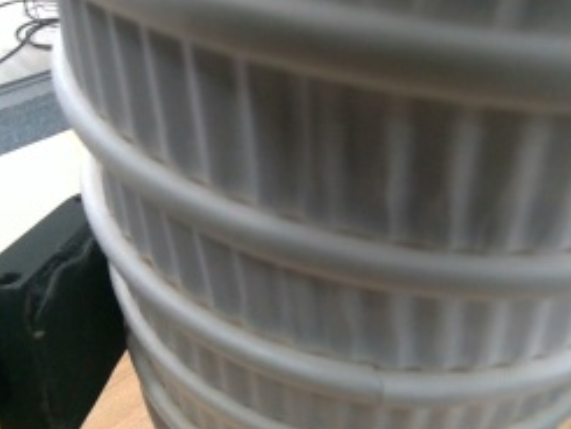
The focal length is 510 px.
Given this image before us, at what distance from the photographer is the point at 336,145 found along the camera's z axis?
41mm

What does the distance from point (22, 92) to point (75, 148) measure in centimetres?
150.3

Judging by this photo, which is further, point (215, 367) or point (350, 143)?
point (215, 367)

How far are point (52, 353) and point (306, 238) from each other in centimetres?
4.7

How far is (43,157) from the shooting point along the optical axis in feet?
1.32

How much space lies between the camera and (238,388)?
6.1cm

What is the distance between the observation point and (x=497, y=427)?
0.06 m

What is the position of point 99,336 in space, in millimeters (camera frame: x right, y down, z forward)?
(-30, 20, 83)

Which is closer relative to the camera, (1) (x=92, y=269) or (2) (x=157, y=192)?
(2) (x=157, y=192)

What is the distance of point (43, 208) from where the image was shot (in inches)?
14.18

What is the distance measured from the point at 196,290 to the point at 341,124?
0.03 metres

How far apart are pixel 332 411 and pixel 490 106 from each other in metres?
0.04

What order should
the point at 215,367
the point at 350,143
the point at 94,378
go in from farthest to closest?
the point at 94,378
the point at 215,367
the point at 350,143

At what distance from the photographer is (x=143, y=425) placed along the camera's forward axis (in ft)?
0.82

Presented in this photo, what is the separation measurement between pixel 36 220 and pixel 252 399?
334mm

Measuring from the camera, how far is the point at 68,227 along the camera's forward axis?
0.271ft

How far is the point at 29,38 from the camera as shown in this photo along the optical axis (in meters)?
1.93

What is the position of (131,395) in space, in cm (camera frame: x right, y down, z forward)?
(-7.7, 9.1, 26.0)

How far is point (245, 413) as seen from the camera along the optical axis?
0.205 feet

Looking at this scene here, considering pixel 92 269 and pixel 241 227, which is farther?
pixel 92 269

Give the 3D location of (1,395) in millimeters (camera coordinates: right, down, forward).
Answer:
(-39, 25, 72)

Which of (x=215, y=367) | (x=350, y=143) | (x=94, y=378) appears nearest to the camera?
(x=350, y=143)
